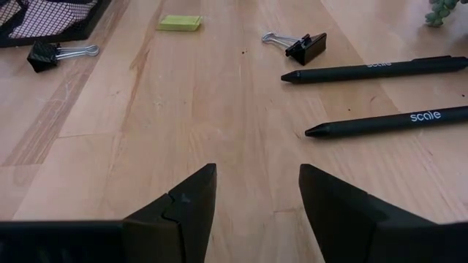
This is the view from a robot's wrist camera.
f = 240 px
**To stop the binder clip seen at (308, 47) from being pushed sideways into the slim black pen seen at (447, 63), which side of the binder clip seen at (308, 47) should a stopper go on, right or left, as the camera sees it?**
right

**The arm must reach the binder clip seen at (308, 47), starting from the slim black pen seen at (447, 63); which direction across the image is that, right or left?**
left

